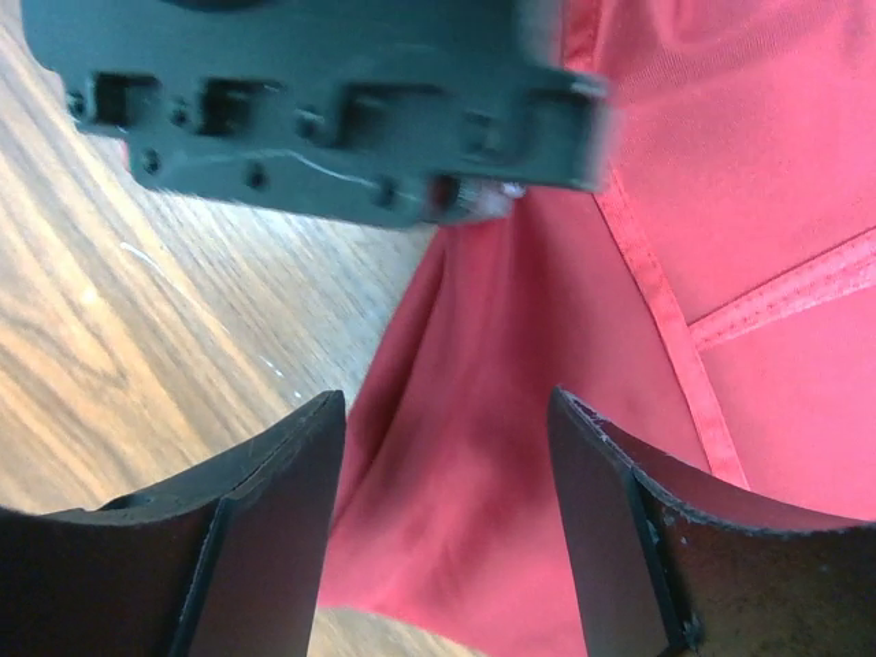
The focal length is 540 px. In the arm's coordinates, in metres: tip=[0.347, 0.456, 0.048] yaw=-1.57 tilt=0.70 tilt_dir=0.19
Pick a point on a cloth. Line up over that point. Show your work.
Cloth: pixel (698, 297)
Going straight down, the gripper lands at: (457, 376)
Error right in the picture ≈ 0.072 m
Error up in the picture ≈ 0.028 m
Picture right, in the arm's axes = (cos(yaw), sin(yaw)) = (cos(-1.57), sin(-1.57)) = (0.001, -1.000)
Picture up, in the arm's axes = (-sin(yaw), cos(yaw)) = (1.000, 0.001)
Move = error right * picture right + error up * picture up = 0.072 * (0.001, -1.000) + 0.028 * (1.000, 0.001) = (0.028, -0.072) m
Target = tip + move = (0.347, 0.456) + (0.028, -0.072) = (0.375, 0.384) m
Length of the move = sqrt(0.028^2 + (-0.072)^2) = 0.077 m
Lined up before the move (within 0.02 m)? 0.077 >= 0.02, so no
